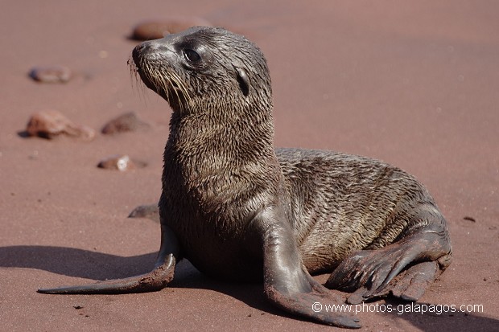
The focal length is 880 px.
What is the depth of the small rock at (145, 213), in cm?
799.2
